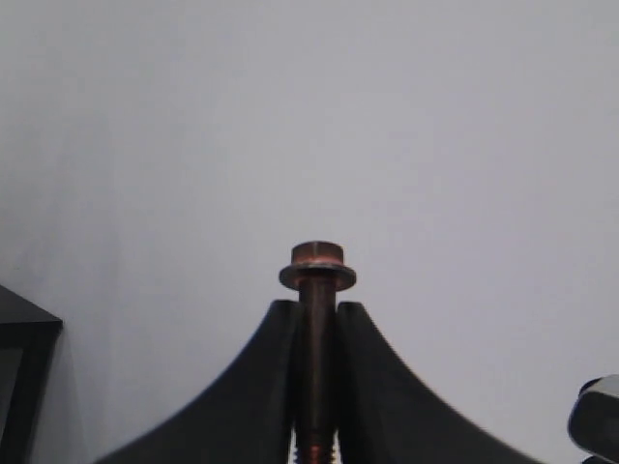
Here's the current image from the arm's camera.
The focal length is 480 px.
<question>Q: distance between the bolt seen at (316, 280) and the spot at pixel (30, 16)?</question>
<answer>Roughly 183.1 centimetres.</answer>
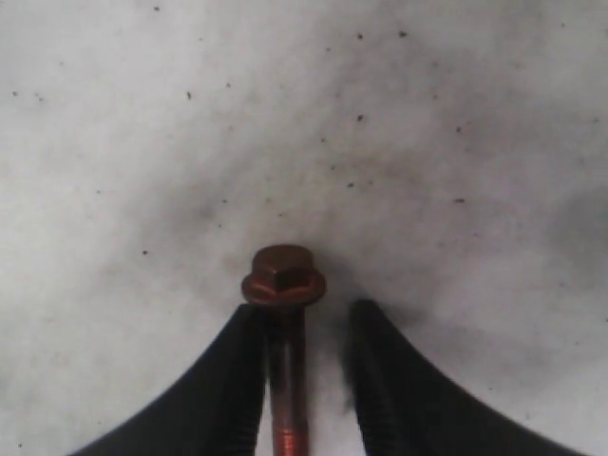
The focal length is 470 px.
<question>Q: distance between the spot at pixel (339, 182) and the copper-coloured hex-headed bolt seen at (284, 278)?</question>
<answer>Roughly 2.7 centimetres.</answer>
